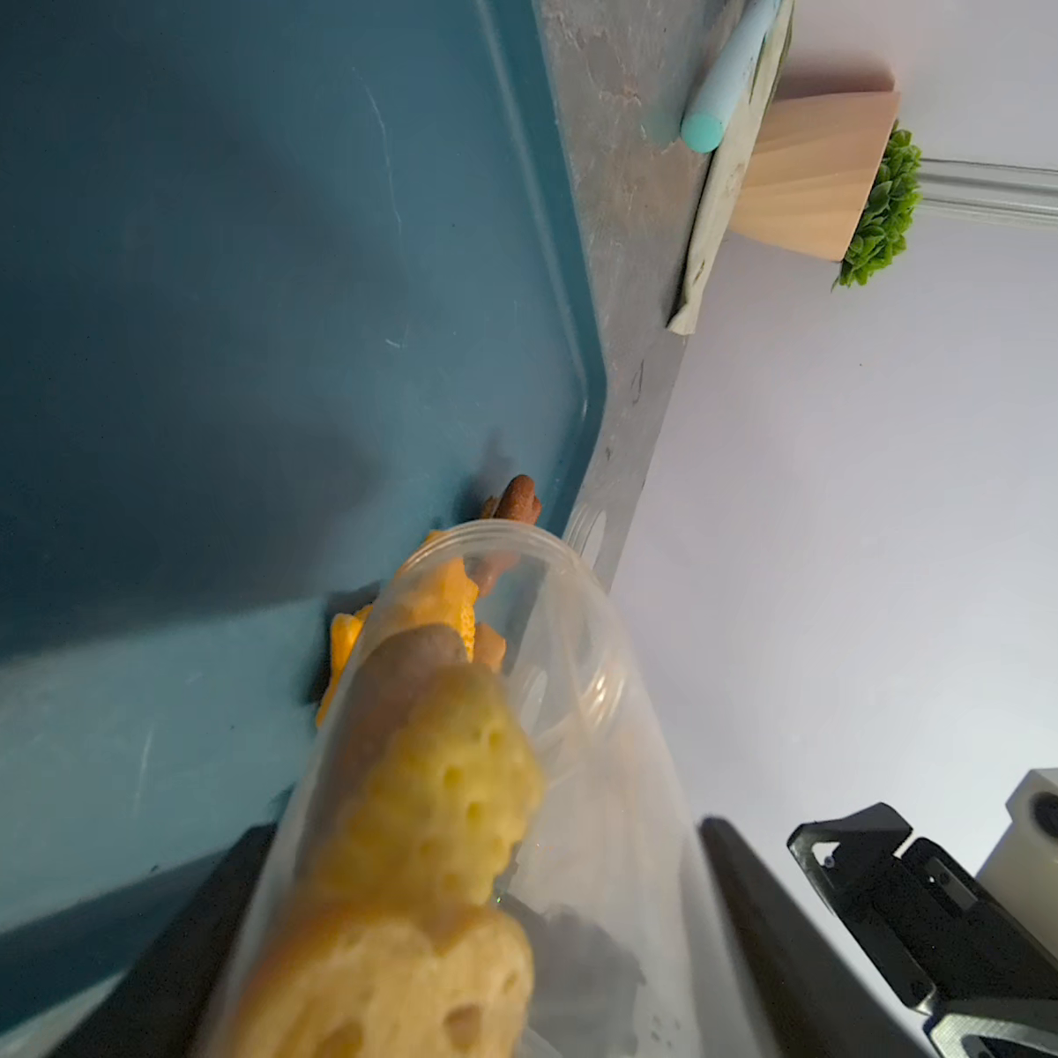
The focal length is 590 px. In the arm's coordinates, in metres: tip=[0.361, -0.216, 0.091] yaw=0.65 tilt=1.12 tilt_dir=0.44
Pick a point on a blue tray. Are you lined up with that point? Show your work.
Blue tray: at (156, 324)
Where the gripper would land, going straight down: (167, 691)
Offset right in the picture ≈ 0.020 m
Offset up in the picture ≈ 0.065 m
Picture right, in the arm's axes = (cos(yaw), sin(yaw)) = (cos(0.65), sin(0.65)) = (0.796, 0.605)
Picture up, in the arm's axes = (-sin(yaw), cos(yaw)) = (-0.605, 0.796)
Move = offset right × picture right + offset up × picture up = 0.020 × (0.796, 0.605) + 0.065 × (-0.605, 0.796) = (-0.023, 0.064) m
Target = tip + move = (0.361, -0.216) + (-0.023, 0.064) = (0.338, -0.152) m
Distance to move = √((-0.023)² + 0.064²) = 0.068 m
Lined up (within 0.02 m)? 0.068 ≥ 0.02, so no
